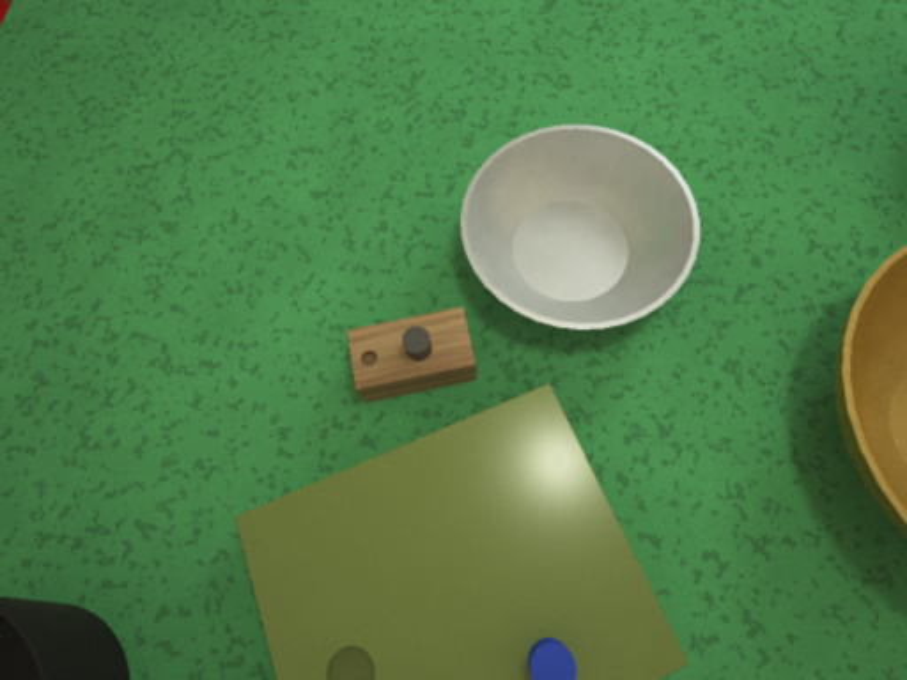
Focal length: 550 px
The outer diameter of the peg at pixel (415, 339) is 1.4 cm.
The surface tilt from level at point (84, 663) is 81°.
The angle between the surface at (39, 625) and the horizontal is 82°.
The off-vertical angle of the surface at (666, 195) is 30°.
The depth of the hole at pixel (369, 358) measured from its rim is 0.6 cm.
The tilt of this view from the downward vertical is 20°.
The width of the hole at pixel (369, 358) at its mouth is 0.9 cm.
